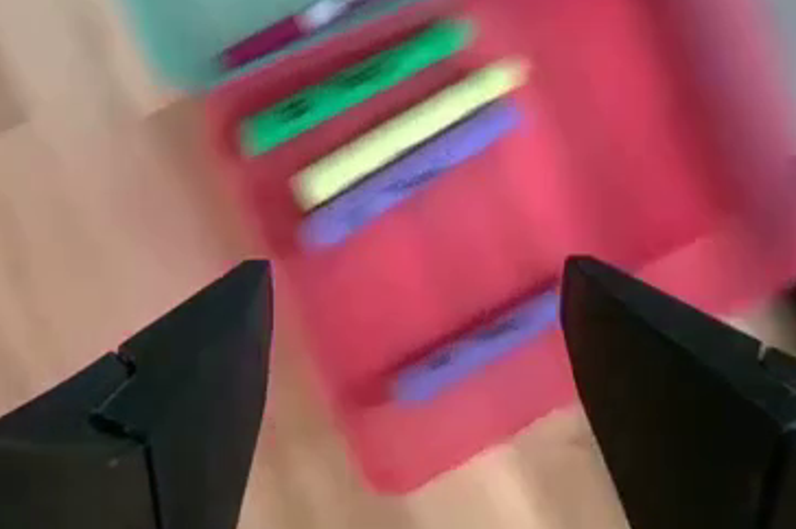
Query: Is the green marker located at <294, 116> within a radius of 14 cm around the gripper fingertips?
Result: no
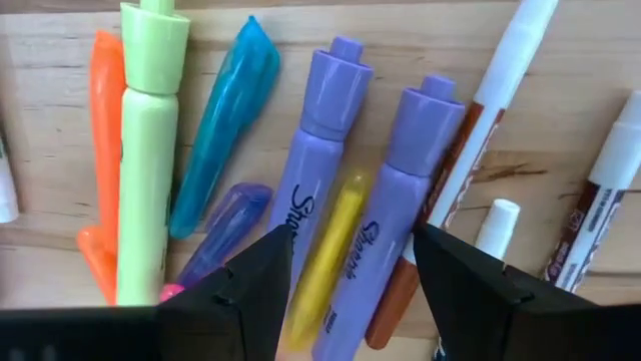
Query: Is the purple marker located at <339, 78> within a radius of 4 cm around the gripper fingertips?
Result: no
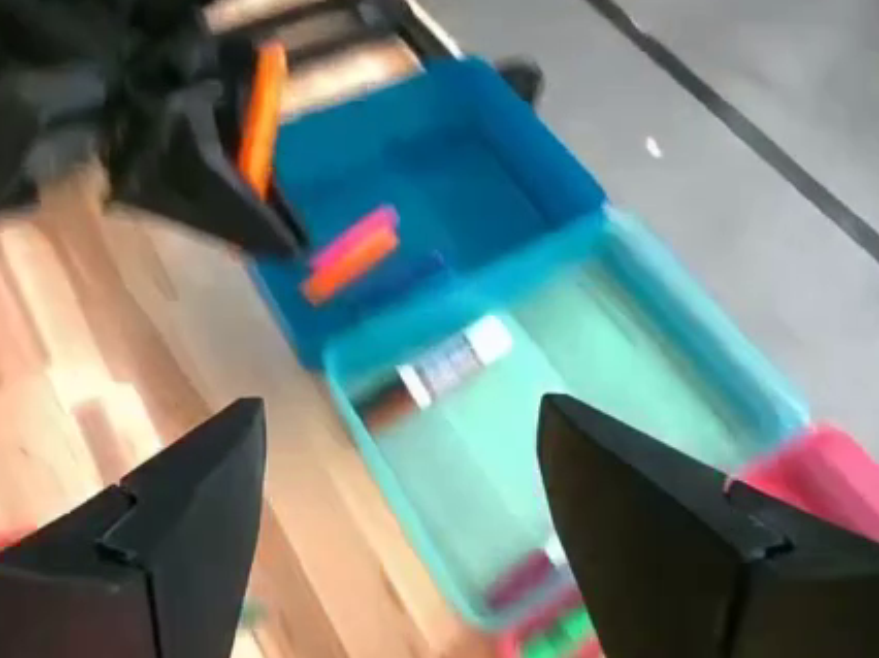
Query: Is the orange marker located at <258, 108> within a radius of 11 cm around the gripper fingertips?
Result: no
